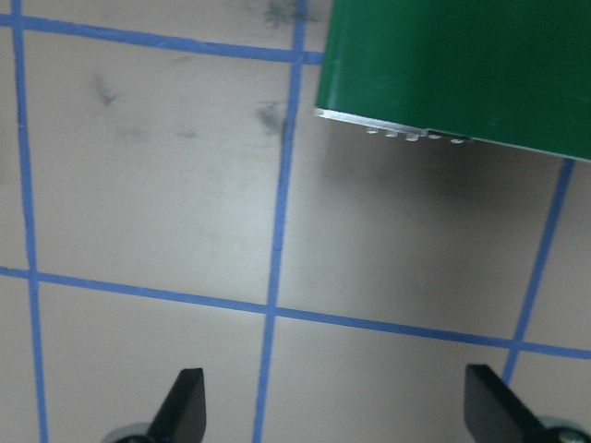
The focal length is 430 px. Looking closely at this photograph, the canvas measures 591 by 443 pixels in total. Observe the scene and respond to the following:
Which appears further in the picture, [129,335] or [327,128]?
[129,335]

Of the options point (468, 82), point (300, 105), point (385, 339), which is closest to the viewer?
point (468, 82)

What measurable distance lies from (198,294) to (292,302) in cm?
9.4

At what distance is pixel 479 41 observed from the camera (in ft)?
0.924

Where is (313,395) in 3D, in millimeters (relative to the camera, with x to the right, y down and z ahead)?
(15, 183, 447)

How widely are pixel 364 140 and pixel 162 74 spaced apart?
0.184 metres

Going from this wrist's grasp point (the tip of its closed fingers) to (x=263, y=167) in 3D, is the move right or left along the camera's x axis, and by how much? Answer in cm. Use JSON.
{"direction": "left", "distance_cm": 4.4}

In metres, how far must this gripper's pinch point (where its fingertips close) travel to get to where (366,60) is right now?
0.213

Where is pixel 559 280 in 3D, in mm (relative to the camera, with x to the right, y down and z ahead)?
(241, 55, 396)

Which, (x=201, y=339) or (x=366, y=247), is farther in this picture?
(x=201, y=339)

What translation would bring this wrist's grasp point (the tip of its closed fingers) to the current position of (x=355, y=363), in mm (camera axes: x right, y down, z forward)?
(45, 86, 273)

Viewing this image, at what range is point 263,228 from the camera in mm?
401

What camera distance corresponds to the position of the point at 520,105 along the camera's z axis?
288 millimetres

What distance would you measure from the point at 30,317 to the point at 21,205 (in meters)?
0.122

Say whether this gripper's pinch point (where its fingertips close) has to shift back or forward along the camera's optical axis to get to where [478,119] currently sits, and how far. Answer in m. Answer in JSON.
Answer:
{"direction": "forward", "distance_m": 0.131}

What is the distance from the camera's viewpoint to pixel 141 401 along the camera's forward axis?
0.464m

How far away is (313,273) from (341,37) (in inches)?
8.42

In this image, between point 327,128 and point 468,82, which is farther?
point 327,128

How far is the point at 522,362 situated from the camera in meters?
0.421

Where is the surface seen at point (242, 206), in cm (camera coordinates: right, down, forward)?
(-5.3, -1.3, 39.6)

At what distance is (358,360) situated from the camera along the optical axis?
1.419 feet

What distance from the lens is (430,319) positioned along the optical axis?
0.415 meters

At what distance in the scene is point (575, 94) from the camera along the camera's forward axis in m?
0.284

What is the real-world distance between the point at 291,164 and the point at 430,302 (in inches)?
7.37

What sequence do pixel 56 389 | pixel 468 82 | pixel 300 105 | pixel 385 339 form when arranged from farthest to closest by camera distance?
1. pixel 56 389
2. pixel 385 339
3. pixel 300 105
4. pixel 468 82

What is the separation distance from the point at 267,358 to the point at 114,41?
0.329m

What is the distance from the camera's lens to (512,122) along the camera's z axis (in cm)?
29.0
